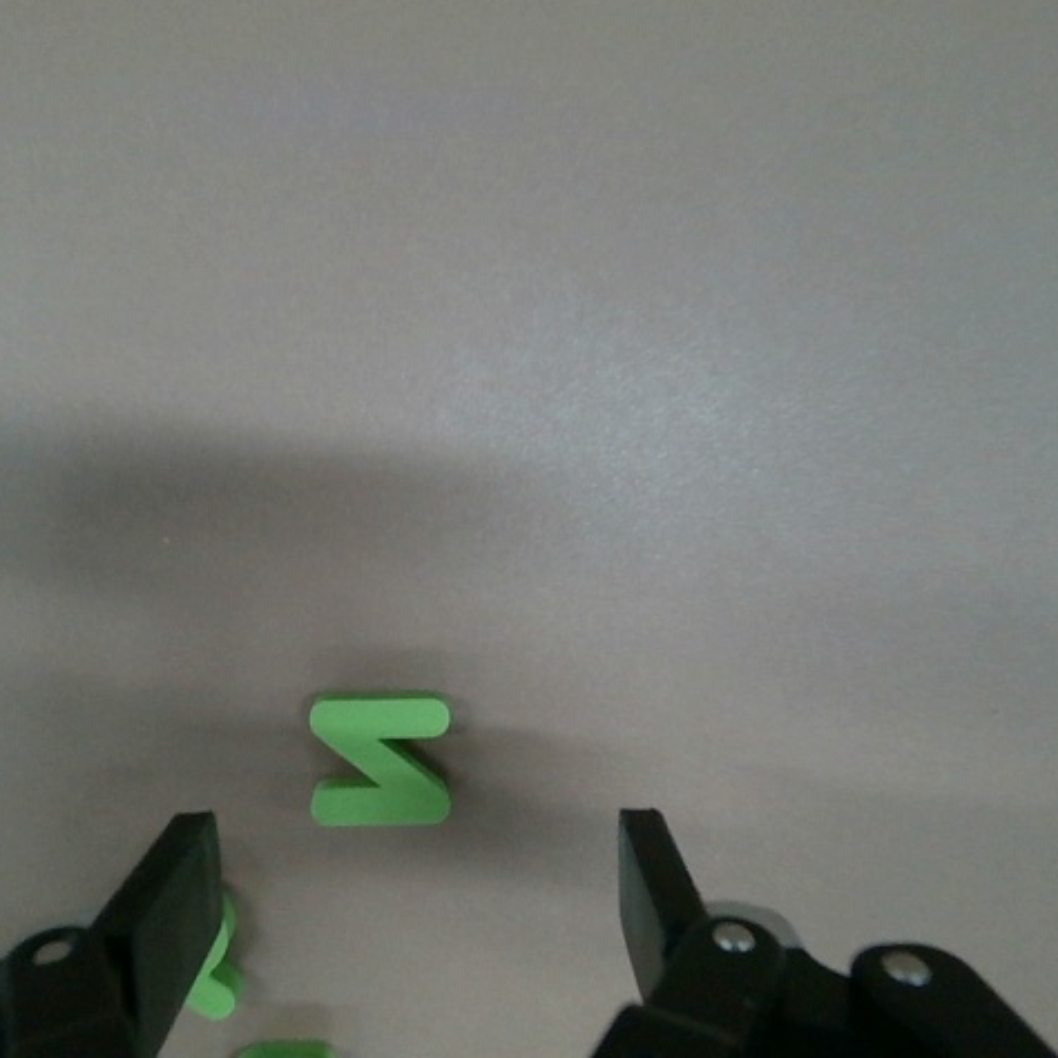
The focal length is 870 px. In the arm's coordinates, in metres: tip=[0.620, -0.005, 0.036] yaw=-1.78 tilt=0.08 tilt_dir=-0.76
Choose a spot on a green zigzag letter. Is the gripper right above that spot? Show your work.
Green zigzag letter: at (380, 760)
Going straight down, the gripper lands at: (421, 780)
Gap right in the picture ≈ -0.009 m
Gap up in the picture ≈ 0.005 m
Picture right, in the arm's axes = (cos(yaw), sin(yaw)) = (cos(-1.78), sin(-1.78)) = (-0.208, -0.978)
Picture up, in the arm's axes = (-sin(yaw), cos(yaw)) = (0.978, -0.208)
Move = gap right × picture right + gap up × picture up = -0.009 × (-0.208, -0.978) + 0.005 × (0.978, -0.208) = (0.007, 0.008) m
New position = tip + move = (0.620, -0.005) + (0.007, 0.008) = (0.627, 0.003) m
Distance to move = √(0.007² + 0.008²) = 0.011 m
Lined up (within 0.02 m)? 0.011 < 0.02, so yes
